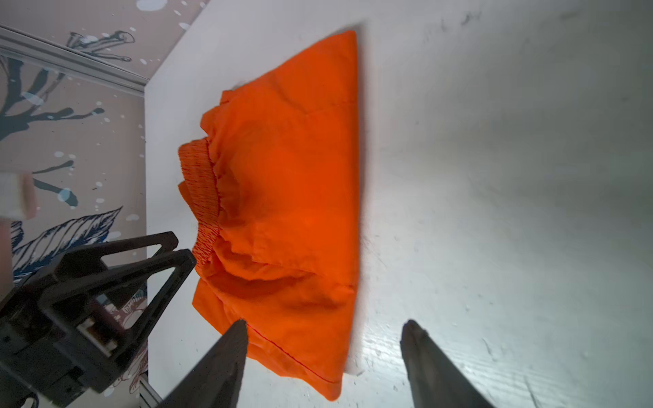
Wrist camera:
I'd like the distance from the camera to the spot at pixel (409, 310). 181 millimeters
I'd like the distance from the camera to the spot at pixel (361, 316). 208 millimeters
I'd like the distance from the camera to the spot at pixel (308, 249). 230 millimeters
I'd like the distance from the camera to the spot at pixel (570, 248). 128 millimeters
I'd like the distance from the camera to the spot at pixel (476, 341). 154 millimeters
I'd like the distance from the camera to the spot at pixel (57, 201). 514 millimeters
